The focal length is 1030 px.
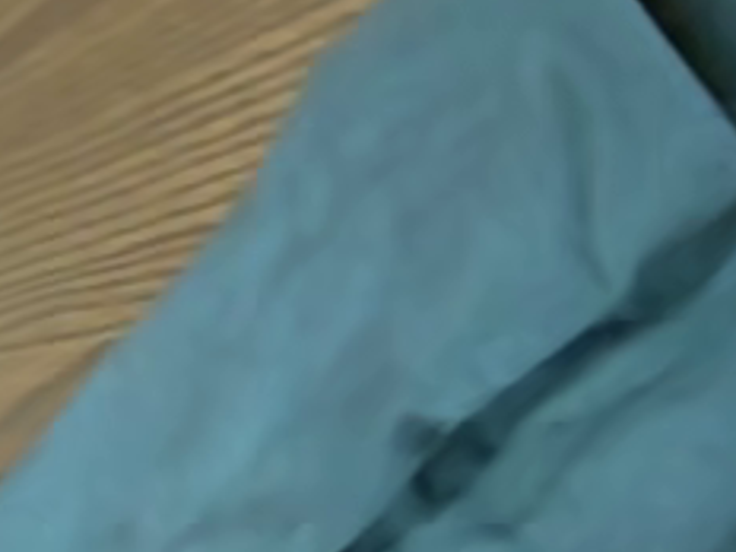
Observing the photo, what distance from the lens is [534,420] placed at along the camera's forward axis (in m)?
0.153

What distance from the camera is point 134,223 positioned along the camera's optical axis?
24.7 centimetres

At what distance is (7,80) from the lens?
11.20 inches

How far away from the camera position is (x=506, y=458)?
0.156 metres

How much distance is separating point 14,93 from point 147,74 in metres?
0.063

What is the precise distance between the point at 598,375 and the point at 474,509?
3.0 cm

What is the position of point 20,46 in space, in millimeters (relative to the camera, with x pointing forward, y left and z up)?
(278, 97, 64)

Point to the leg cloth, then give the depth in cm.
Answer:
(512,442), 15.5 cm

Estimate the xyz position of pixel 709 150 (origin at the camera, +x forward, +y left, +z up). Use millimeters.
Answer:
(121, -38, 14)

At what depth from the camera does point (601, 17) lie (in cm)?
12.8

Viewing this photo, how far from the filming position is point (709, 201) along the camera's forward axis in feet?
0.403

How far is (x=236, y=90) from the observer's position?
22.0 centimetres

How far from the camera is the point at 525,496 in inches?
6.11

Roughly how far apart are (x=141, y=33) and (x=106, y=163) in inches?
1.35
